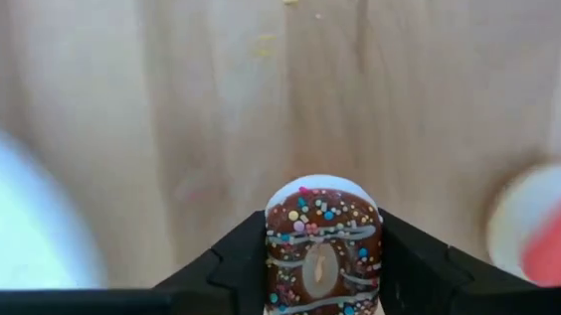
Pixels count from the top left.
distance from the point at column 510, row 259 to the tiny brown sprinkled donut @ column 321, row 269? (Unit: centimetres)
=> It comes to 8.0cm.
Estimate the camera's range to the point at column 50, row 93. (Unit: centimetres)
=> Looks like 10.7cm.
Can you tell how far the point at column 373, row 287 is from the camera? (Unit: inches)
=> Maybe 3.4in.
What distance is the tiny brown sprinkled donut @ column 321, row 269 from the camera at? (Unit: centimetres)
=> Roughly 8.5cm.
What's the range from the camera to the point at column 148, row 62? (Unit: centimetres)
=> Roughly 10.5cm from the viewpoint.
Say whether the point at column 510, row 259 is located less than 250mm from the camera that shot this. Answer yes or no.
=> Yes.
